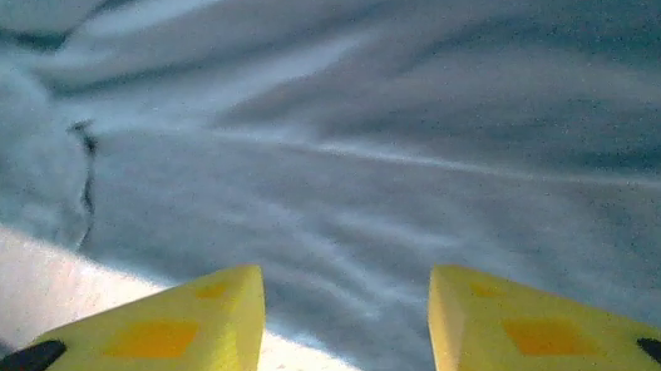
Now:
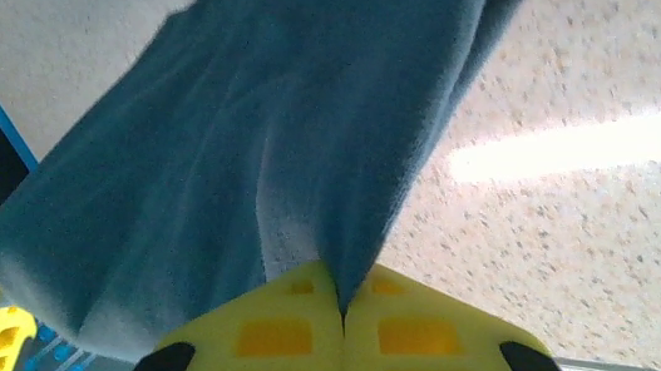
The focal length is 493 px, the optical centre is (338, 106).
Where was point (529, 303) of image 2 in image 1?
out of view
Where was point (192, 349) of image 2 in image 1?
on the gripper
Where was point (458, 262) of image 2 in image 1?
out of view
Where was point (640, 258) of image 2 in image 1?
out of view
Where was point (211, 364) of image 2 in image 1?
on the gripper
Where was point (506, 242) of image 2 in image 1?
out of view
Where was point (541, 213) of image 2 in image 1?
out of view
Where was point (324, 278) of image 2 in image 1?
on the gripper
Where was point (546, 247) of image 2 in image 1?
out of view
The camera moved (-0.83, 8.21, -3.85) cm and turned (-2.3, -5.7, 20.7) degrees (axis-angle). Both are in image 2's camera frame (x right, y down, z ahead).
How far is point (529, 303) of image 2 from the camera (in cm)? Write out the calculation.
In image 1: out of view, so can't triangulate
Depth by eye ≈ 30.7 cm
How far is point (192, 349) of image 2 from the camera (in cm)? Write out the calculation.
In image 1: it moves with the camera, so can't triangulate
Depth by eye ≈ 6.1 cm
